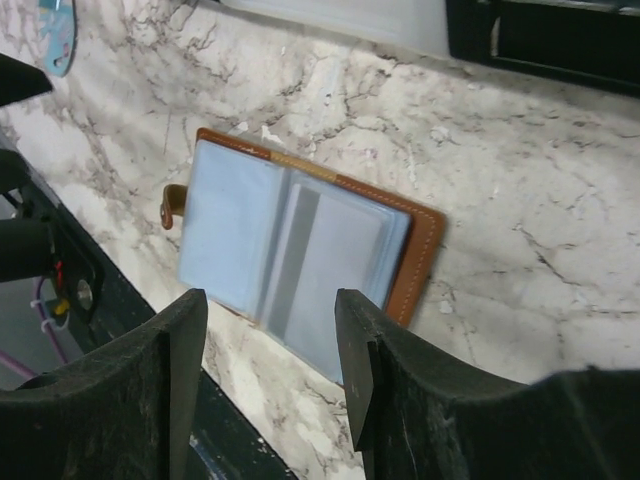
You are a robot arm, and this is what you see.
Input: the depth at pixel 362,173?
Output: Around 20.9cm.
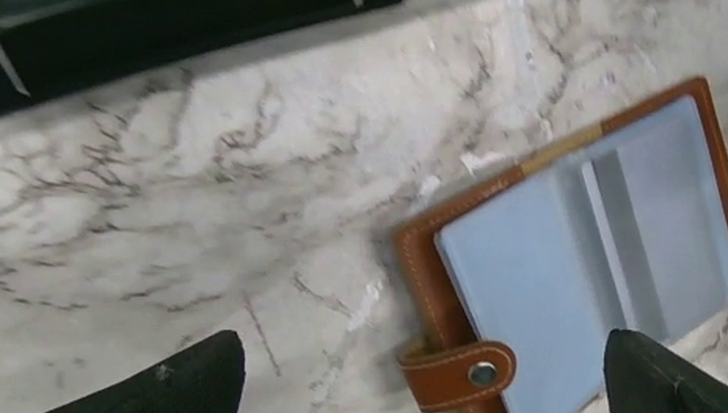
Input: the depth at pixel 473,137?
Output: Around 25.1cm.
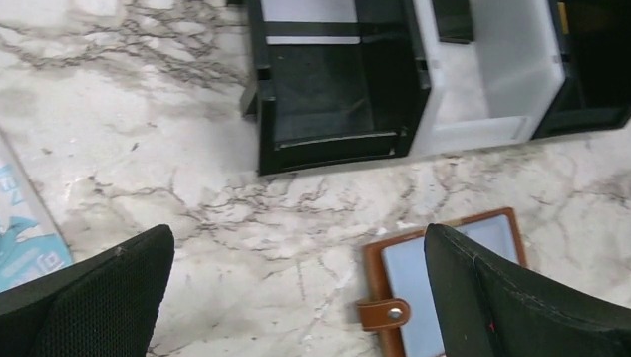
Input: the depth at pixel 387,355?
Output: Around 33.1cm.
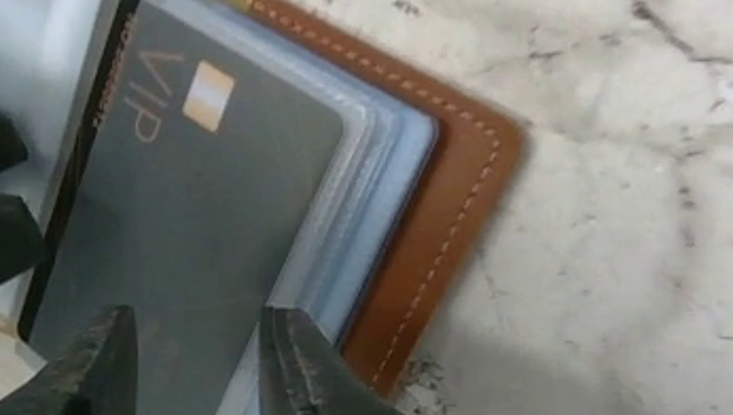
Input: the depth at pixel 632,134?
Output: Around 15.3cm.
